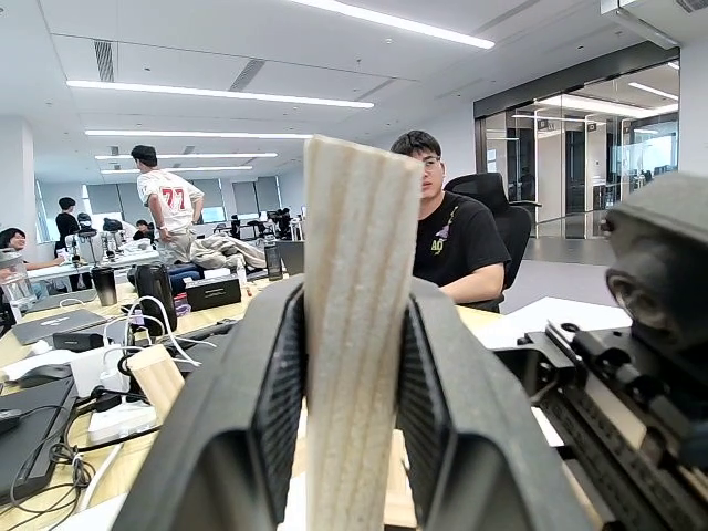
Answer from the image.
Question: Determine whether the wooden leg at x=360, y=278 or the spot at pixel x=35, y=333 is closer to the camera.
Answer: the wooden leg at x=360, y=278

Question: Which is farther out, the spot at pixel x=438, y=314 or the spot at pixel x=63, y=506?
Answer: the spot at pixel x=63, y=506

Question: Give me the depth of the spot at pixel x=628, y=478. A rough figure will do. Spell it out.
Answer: eleven centimetres

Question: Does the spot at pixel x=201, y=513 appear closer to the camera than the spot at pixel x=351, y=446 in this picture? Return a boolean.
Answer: true

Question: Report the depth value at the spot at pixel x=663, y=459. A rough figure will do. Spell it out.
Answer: ten centimetres

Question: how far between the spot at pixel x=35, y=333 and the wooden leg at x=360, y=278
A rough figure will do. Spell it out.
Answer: one hundred forty-three centimetres

